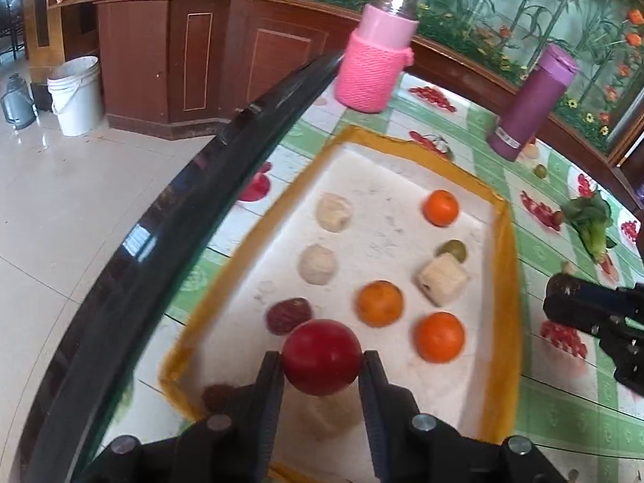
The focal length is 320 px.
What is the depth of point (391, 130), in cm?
38.1
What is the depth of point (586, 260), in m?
0.372
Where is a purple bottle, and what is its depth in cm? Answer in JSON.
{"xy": [550, 79], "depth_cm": 31.5}
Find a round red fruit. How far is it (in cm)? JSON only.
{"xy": [322, 352], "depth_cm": 10.5}
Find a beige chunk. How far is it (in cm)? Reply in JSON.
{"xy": [442, 279], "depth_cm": 22.5}
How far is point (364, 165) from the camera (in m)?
0.315
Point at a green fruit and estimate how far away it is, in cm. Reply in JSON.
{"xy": [456, 248], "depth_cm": 25.8}
